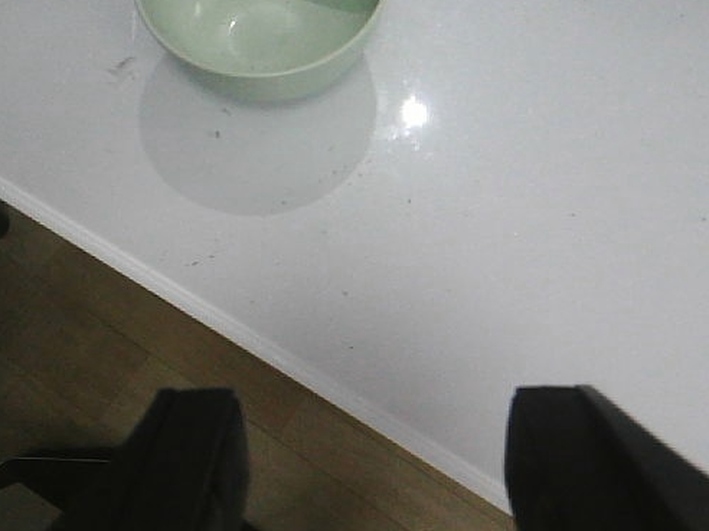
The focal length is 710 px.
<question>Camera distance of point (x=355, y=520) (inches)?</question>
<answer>Around 42.2 in.</answer>
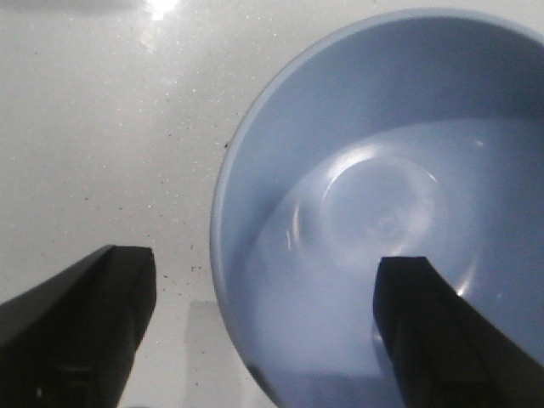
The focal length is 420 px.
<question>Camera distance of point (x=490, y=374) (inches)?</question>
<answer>Around 2.8 in.</answer>
